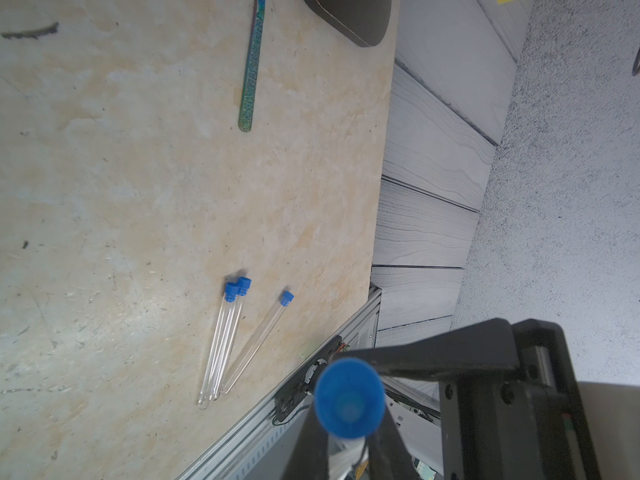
More than 400mm between the camera and the spot at column 371, row 174? Return a boolean. True
More than 190mm between the camera and the spot at column 618, row 156? Return a boolean. True
More than 600mm between the camera and the spot at column 171, row 305? Return a boolean. False
More than 50mm between the camera and the spot at column 526, row 451? Return a boolean. True
